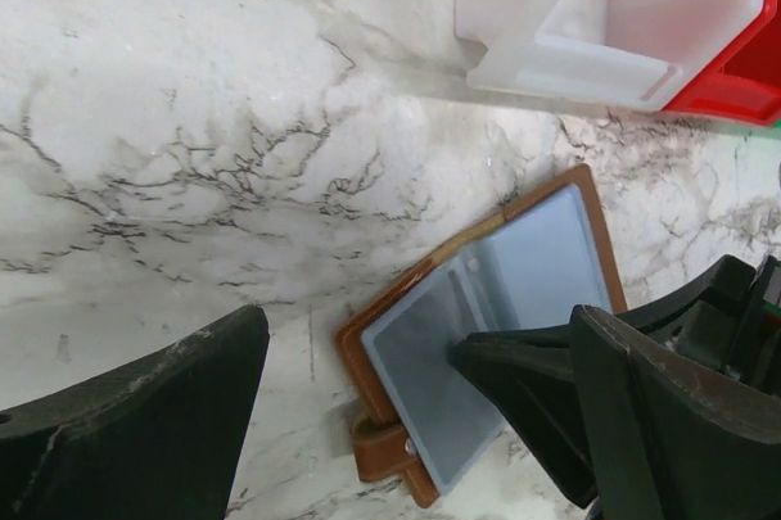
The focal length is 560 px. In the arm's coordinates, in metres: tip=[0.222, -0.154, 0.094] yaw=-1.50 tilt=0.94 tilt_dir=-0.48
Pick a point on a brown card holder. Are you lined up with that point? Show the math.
Brown card holder: pixel (387, 459)
Spot straight below the gripper: (300, 276)
Error right in the picture ≈ 0.031 m
Error up in the picture ≈ -0.079 m
Picture right, in the arm's axes = (cos(yaw), sin(yaw)) = (cos(-1.50), sin(-1.50)) = (0.071, -0.997)
Picture up, in the arm's axes = (-sin(yaw), cos(yaw)) = (0.997, 0.071)
Move = error right × picture right + error up × picture up = 0.031 × (0.071, -0.997) + (-0.079) × (0.997, 0.071) = (-0.077, -0.037) m
New position = tip + move = (0.222, -0.154) + (-0.077, -0.037) = (0.145, -0.191) m
Distance to move = √((-0.077)² + (-0.037)²) = 0.085 m
Lined up (within 0.02 m)? 0.085 ≥ 0.02, so no
